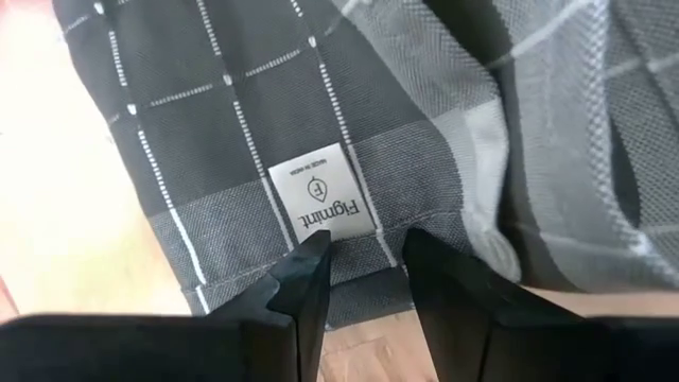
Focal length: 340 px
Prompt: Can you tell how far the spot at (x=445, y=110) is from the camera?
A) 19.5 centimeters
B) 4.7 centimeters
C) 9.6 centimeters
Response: C

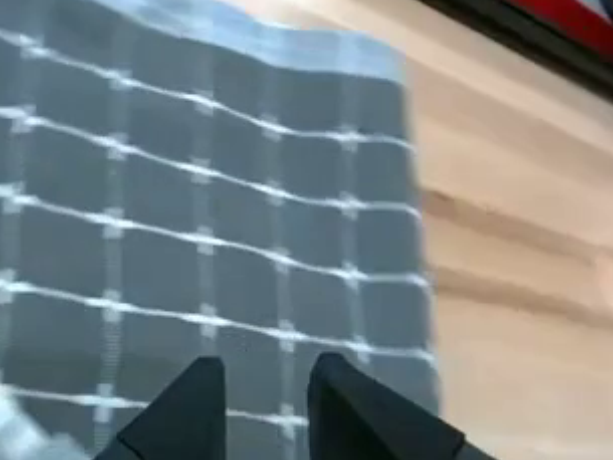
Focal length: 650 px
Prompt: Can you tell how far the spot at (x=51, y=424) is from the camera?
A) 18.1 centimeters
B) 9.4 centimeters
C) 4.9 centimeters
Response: A

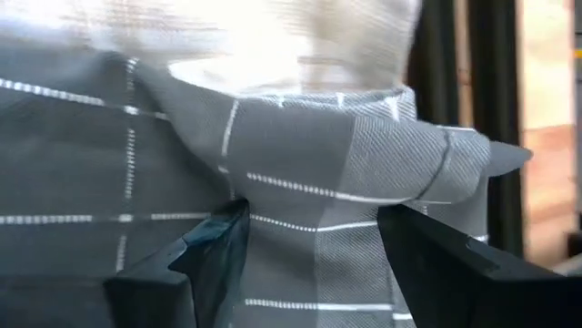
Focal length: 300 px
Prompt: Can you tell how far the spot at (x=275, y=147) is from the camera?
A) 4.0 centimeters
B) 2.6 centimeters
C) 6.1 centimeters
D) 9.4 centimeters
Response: D

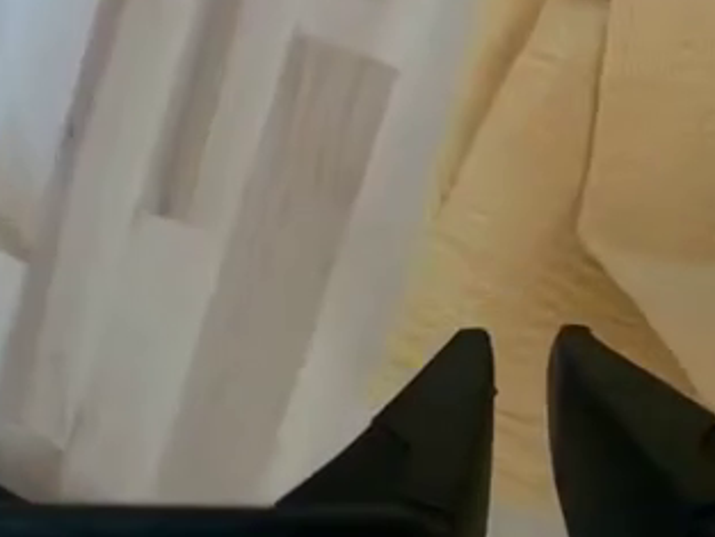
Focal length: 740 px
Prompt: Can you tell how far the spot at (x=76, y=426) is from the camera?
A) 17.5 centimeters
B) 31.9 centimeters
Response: B

